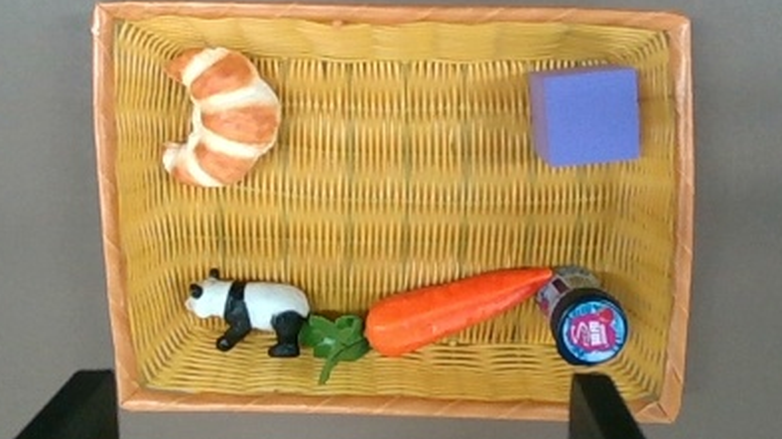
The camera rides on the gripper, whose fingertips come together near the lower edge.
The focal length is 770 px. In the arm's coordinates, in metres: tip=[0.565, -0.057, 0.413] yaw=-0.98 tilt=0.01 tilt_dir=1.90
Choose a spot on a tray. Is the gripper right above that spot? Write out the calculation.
Tray: at (405, 179)
Spot straight below the gripper: (384, 164)
Error right in the picture ≈ 0.016 m
Error up in the picture ≈ -0.012 m
Picture right, in the arm's axes = (cos(yaw), sin(yaw)) = (cos(-0.98), sin(-0.98)) = (0.557, -0.830)
Picture up, in the arm's axes = (-sin(yaw), cos(yaw)) = (0.830, 0.557)
Move = error right · picture right + error up · picture up = 0.016 · (0.557, -0.830) + (-0.012) · (0.830, 0.557) = (-0.001, -0.020) m
Goal = tip + move = (0.565, -0.057) + (-0.001, -0.020) = (0.564, -0.077) m
Distance to move = √((-0.001)² + (-0.020)²) = 0.02002 m
Lined up (within 0.02 m)? 0.02002 ≥ 0.02, so no
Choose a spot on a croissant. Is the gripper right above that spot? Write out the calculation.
Croissant: at (233, 100)
Spot straight below the gripper: (384, 164)
Error right in the picture ≈ -0.101 m
Error up in the picture ≈ 0.052 m
Picture right, in the arm's axes = (cos(yaw), sin(yaw)) = (cos(-0.98), sin(-0.98)) = (0.557, -0.830)
Picture up, in the arm's axes = (-sin(yaw), cos(yaw)) = (0.830, 0.557)
Move = error right · picture right + error up · picture up = -0.101 · (0.557, -0.830) + 0.052 · (0.830, 0.557) = (-0.013, 0.113) m
Goal = tip + move = (0.565, -0.057) + (-0.013, 0.113) = (0.552, 0.056) m
Distance to move = √((-0.013)² + 0.113²) = 0.114 m
Lined up (within 0.02 m)? 0.114 ≥ 0.02, so no
